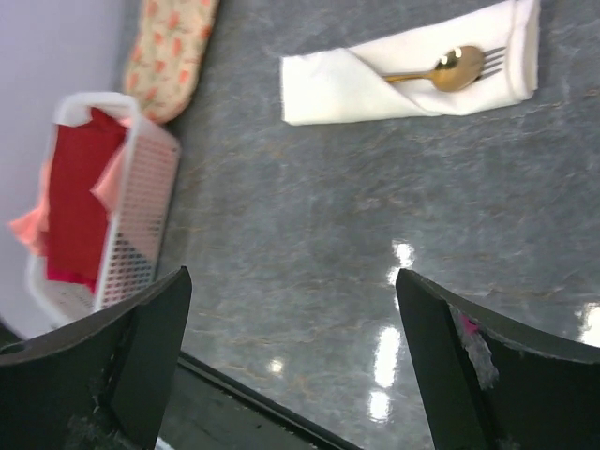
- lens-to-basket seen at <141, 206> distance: 52.7 cm
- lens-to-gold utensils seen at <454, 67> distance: 31.7 cm
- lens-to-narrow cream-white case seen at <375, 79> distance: 36.1 cm
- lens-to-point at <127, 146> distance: 48.1 cm
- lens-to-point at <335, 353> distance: 39.5 cm
